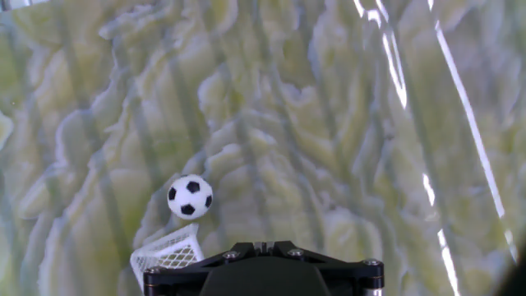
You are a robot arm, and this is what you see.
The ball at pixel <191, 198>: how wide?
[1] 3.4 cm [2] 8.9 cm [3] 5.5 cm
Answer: [1] 3.4 cm
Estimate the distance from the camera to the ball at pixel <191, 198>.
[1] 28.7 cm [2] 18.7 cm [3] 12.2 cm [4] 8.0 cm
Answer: [1] 28.7 cm
